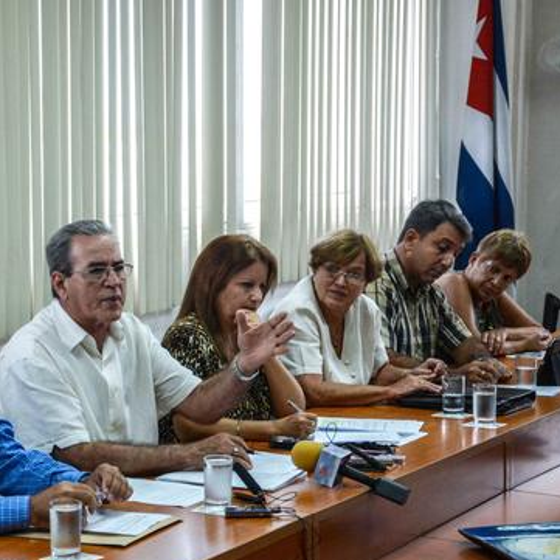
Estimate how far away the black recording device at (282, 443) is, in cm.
290.2
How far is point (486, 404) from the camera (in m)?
3.19
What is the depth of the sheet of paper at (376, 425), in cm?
317.0
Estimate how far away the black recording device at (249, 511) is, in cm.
222.9
